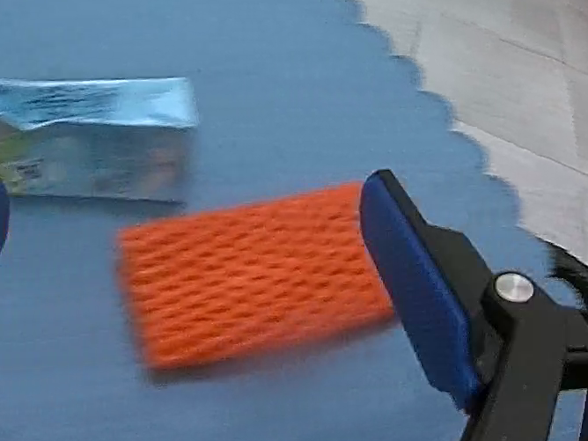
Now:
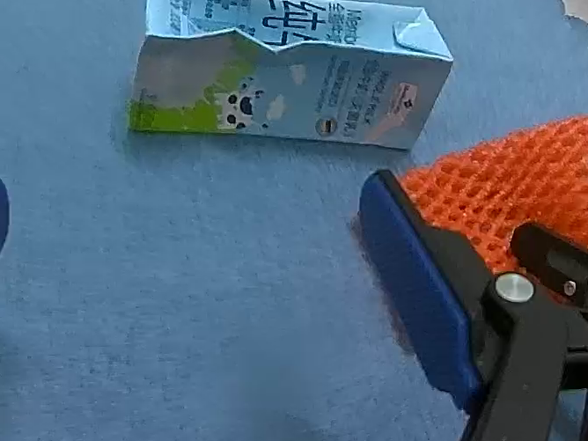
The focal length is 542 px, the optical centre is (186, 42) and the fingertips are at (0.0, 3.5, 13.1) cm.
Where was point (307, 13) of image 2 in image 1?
[60, 96]
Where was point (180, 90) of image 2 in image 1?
out of view
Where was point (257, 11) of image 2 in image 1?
[20, 97]
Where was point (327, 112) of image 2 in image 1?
[98, 174]
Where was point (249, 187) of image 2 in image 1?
[43, 237]
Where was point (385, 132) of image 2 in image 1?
[155, 188]
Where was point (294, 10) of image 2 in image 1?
[49, 93]
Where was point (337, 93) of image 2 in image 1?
[100, 159]
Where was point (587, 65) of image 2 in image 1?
[403, 103]
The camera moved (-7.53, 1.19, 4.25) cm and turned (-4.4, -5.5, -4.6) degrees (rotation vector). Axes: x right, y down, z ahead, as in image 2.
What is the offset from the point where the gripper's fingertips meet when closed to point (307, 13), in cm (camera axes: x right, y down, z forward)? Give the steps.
Same point in image 1: (60, 96)
Lens distortion: small
Corrected for the turn = (60, 96) rotated by (4.4, 5.5, 4.6) degrees = (112, 46)
Parallax in x = 112 - 307 = -195 px
Pixels from centre = 112 - 186 = -74 px
Depth = (focal length * move right - pixels from centre * move ahead) / parallax = (542 * (-7.53) - (-74) * 4.25) / (-195) = (-4081.26 - (-314.5)) / (-195) = -3766.76 / (-195) = 19.3 cm
Right of the camera = (x - centre x) * depth / focal length = (307 - 186) * 19.3 / 542 = 4.3 cm
Down from the camera = (y - centre y) * depth / focal length = (13 - 42) * 19.3 / 542 = -1.0 cm
Offset = (right, down, depth) - fingertips = (4.3, -1.0, 19.3) - (0.0, 3.5, 13.1) = (4.3, -4.5, 6.2) cm
Would the fingertips close on that exact spot? no
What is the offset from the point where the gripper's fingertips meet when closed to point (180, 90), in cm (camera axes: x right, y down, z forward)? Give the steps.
Same point in image 1: out of view, so can't triangulate
Depth by eye: about 19.4 cm
Right of the camera = (x - centre x) * depth / focal length = (180 - 186) * 19.4 / 542 = -0.2 cm
Down from the camera = (y - centre y) * depth / focal length = (90 - 42) * 19.4 / 542 = 1.7 cm
Offset = (right, down, depth) - fingertips = (-0.2, 1.7, 19.4) - (0.0, 3.5, 13.1) = (-0.2, -1.8, 6.3) cm
Would the fingertips close on that exact spot? no
